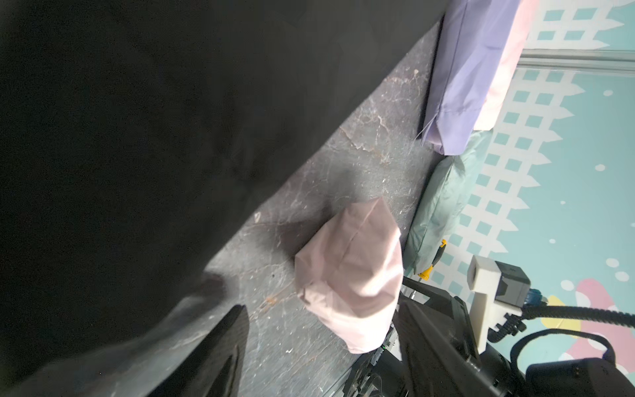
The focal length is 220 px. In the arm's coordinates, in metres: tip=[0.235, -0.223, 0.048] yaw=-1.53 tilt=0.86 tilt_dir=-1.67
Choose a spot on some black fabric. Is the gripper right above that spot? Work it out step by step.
Black fabric: at (168, 105)
Going straight down, the gripper lands at: (268, 270)
Gap right in the image ≈ -0.020 m
Gap up in the image ≈ 0.081 m
Image right, in the arm's axes = (cos(yaw), sin(yaw)) = (cos(-1.53), sin(-1.53)) = (0.041, -0.999)
Image up, in the arm's axes = (-sin(yaw), cos(yaw)) = (0.999, 0.041)
Move = gap right × image right + gap up × image up = -0.020 × (0.041, -0.999) + 0.081 × (0.999, 0.041) = (0.080, 0.023) m
Target = tip + move = (0.235, -0.223) + (0.080, 0.023) = (0.315, -0.200) m
Length of the move = √(0.080² + 0.023²) = 0.083 m
Lined up (within 0.02 m)? 0.083 ≥ 0.02, so no
